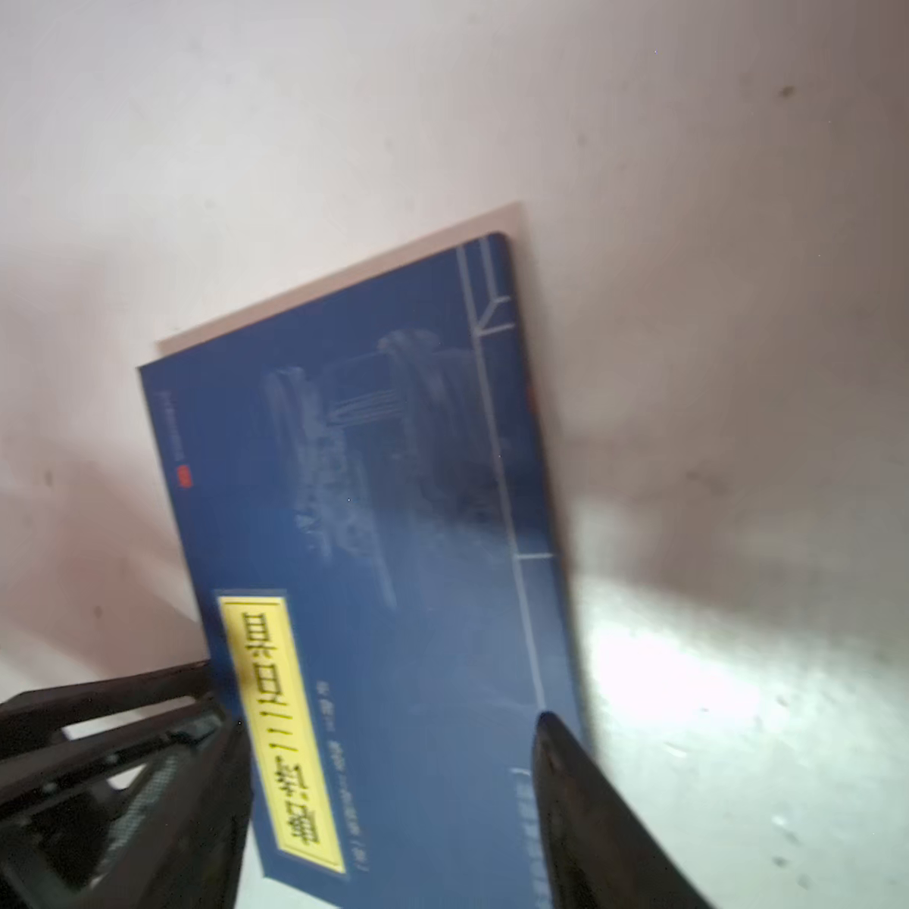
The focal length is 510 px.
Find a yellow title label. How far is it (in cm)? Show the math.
Location: (255, 616)
Opposite edges: (250, 596), (311, 861)
Span in the image = sqrt((311 - 250)^2 + (861 - 596)^2) = 272 px
Physical span: about 9.8 cm
Depth = focal length * physical span / span in the image = 510 * 9.8 / 272 = 18.4 cm
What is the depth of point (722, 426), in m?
0.11
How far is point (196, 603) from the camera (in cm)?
19.5
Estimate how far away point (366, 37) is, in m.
0.12
